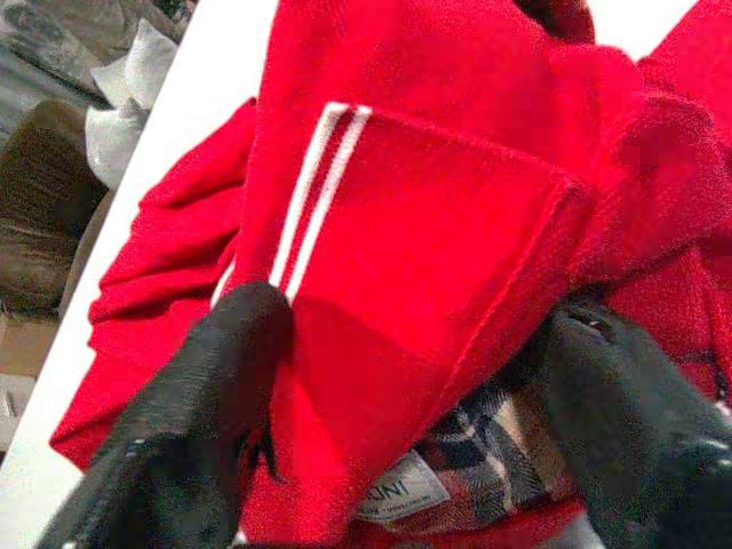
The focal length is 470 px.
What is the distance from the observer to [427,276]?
0.090 m

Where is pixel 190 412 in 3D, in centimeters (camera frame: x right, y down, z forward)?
(-2.3, 1.8, 6.0)

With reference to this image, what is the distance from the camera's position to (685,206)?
3.33 inches

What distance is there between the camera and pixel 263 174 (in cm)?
10.9

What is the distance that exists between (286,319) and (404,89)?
0.053m

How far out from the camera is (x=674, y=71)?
0.117 meters

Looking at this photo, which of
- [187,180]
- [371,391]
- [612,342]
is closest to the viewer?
[612,342]

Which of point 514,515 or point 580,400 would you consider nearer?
point 580,400

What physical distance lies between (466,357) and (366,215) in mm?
36

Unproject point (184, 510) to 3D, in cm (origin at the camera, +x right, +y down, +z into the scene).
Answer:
(-2.4, 3.1, 6.2)

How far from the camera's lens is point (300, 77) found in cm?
10.0

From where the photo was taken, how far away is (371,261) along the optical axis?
0.098 m

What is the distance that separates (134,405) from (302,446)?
0.155ft

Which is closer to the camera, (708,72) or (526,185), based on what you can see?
(526,185)

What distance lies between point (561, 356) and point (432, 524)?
5.8 centimetres

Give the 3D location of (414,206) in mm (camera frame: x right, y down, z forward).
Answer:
(9, -14, 95)

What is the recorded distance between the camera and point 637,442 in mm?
62

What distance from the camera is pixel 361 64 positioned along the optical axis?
0.094 metres

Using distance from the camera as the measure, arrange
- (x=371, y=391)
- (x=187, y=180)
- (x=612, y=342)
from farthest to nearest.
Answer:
(x=187, y=180) > (x=371, y=391) > (x=612, y=342)

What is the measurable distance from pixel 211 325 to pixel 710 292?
0.325ft

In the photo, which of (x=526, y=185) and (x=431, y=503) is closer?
(x=526, y=185)

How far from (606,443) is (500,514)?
0.165ft

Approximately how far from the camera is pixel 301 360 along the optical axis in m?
0.104
